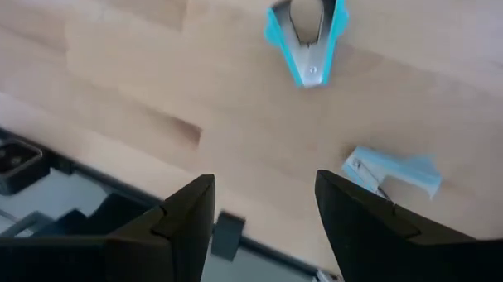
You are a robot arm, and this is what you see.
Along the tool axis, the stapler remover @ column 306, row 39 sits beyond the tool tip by 3.5 in.
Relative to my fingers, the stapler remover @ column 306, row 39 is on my right.
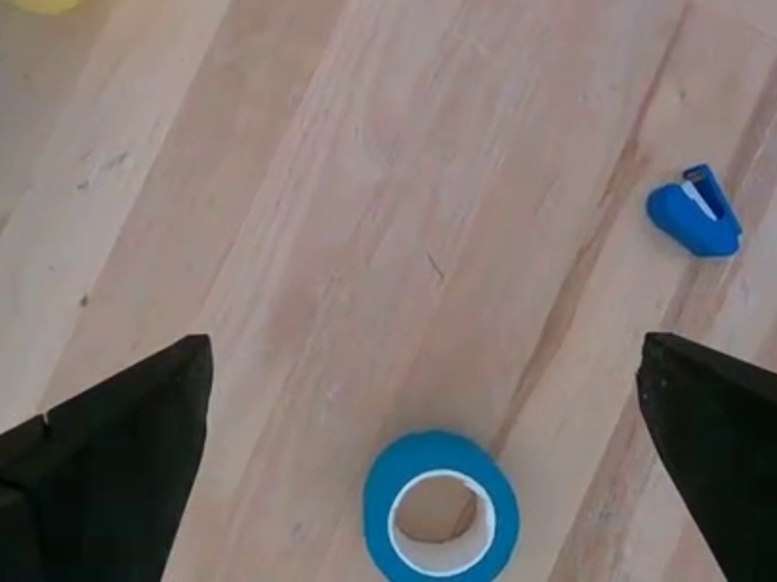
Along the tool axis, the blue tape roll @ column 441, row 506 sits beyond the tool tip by 4.5 in.
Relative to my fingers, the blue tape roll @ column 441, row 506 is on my right.
